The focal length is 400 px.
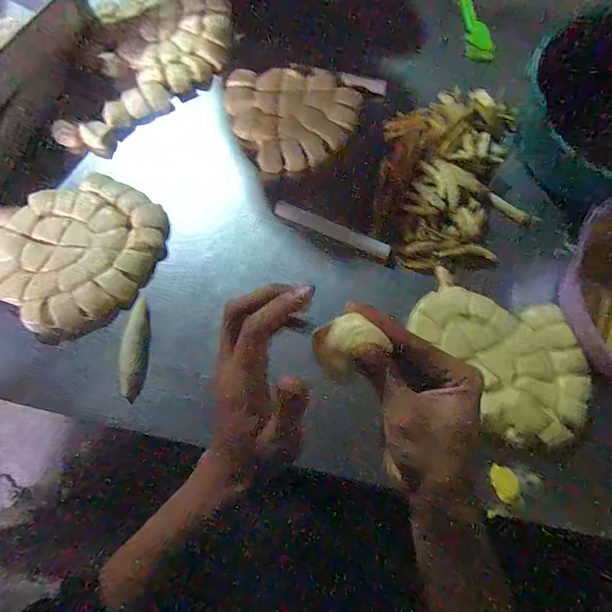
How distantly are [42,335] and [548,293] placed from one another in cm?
74.0

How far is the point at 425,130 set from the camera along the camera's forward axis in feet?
2.091

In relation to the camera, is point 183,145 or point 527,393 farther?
point 183,145

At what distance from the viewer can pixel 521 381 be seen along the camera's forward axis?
1.741 feet

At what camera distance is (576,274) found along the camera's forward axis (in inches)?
22.83

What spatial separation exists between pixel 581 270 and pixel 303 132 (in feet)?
1.587

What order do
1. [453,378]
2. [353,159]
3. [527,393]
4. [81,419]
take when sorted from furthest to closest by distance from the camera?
[353,159] > [81,419] > [527,393] > [453,378]

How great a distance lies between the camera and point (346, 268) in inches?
24.10

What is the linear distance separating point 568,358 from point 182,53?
2.582ft

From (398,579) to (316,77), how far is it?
2.315 feet

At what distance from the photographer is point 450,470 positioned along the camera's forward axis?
0.878 feet

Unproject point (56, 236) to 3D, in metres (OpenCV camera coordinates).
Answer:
(-0.364, -0.102, 0.615)

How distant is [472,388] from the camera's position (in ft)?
0.881

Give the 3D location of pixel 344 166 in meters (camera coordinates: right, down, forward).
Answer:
(0.065, -0.228, 0.650)

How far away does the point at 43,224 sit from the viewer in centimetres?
62.2

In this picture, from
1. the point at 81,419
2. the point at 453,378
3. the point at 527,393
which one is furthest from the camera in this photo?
the point at 81,419

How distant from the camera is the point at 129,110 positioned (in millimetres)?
680

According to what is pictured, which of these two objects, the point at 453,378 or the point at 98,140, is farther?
the point at 98,140

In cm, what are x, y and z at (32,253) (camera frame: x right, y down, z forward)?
(-39.4, -7.7, 61.1)

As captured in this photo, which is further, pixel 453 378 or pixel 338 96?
pixel 338 96

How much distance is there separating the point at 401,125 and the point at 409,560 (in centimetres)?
61.2

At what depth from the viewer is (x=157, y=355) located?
0.591m

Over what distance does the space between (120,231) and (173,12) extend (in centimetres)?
41.1
